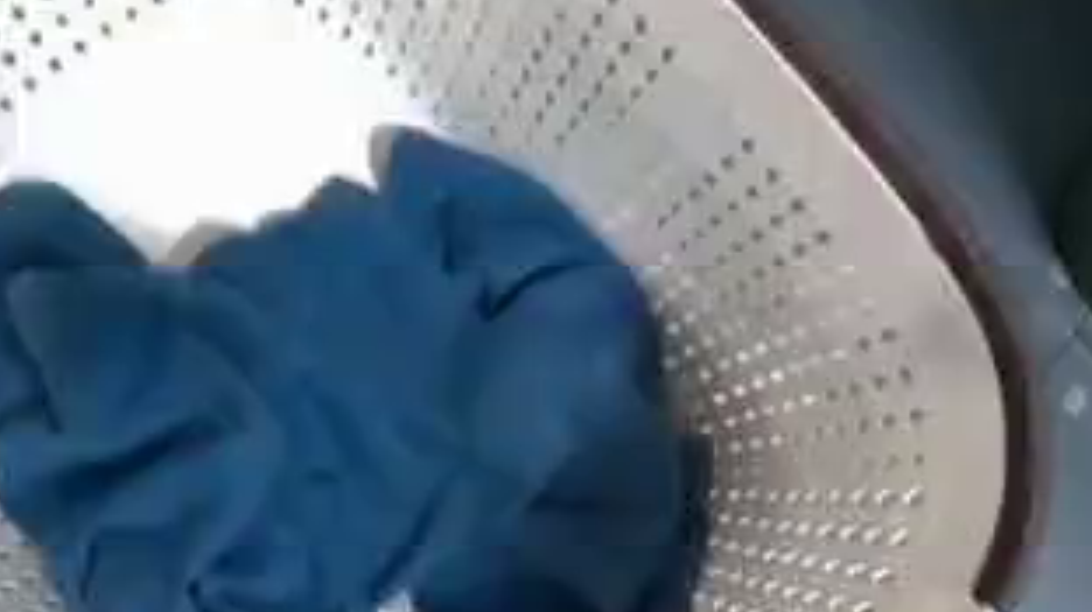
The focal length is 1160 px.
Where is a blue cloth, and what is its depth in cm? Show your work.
Location: (327, 449)
Edges: (0, 503), (673, 410)
Span in pixels = sqrt((673 - 0)^2 + (503 - 410)^2) = 679 px
Actual span: about 20.6 cm
Depth = focal length * actual span / span in pixels = 1160 * 20.6 / 679 = 35.2 cm
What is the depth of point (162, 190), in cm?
37.6
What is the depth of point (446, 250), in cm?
38.6
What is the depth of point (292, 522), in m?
0.356
